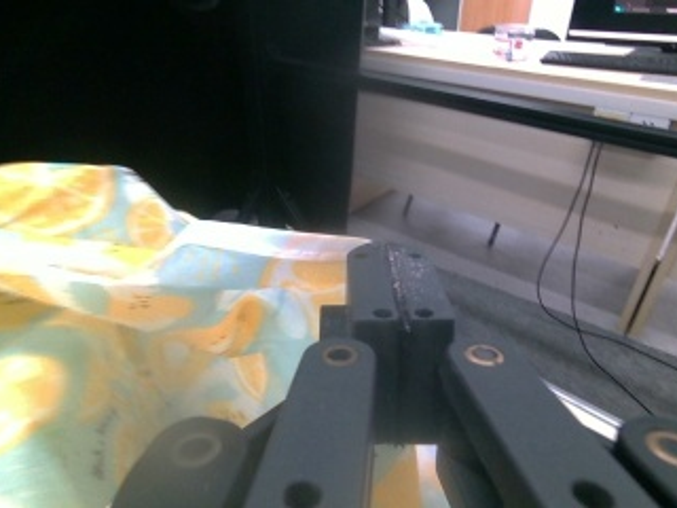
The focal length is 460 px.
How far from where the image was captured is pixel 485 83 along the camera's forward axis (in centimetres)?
131.9

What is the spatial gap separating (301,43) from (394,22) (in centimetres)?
67.7

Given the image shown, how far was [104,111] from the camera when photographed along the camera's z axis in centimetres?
116.8

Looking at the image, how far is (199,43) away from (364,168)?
0.772m

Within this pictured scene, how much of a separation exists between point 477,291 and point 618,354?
1.548ft

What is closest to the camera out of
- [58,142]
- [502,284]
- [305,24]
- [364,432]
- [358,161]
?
[364,432]

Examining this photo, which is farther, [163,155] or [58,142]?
[163,155]

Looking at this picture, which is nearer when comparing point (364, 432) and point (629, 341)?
point (364, 432)

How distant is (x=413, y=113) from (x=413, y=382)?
1.583 m

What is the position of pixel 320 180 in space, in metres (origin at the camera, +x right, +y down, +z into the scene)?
(-0.056, -0.231, 1.460)

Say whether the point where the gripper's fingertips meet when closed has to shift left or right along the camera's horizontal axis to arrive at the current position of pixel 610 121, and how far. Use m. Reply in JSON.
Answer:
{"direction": "right", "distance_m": 0.503}

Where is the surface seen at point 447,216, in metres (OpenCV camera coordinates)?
(0.488, -0.166, 2.056)

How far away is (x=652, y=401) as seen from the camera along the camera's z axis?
1.192 metres

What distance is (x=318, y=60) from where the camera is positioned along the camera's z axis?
1.268 meters

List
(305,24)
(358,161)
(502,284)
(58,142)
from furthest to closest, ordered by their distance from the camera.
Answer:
(358,161), (502,284), (305,24), (58,142)

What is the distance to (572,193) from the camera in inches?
52.00

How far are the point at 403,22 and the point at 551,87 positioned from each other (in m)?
0.805

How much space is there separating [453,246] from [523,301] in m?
0.408

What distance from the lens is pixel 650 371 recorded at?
4.155 ft

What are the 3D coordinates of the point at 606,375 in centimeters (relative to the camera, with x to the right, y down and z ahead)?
(74.5, 33.9, 126.7)

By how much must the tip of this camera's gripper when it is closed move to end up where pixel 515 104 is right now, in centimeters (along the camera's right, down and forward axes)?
(37.1, -32.7, 87.0)

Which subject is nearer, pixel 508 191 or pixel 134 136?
pixel 134 136

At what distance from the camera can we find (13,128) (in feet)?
3.439

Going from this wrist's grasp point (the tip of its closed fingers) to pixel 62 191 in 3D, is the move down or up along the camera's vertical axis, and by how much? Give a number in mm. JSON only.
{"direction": "up", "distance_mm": 34}

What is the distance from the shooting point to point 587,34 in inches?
57.02

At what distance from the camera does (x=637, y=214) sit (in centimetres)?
122.7

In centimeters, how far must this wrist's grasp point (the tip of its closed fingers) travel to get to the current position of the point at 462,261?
173.1
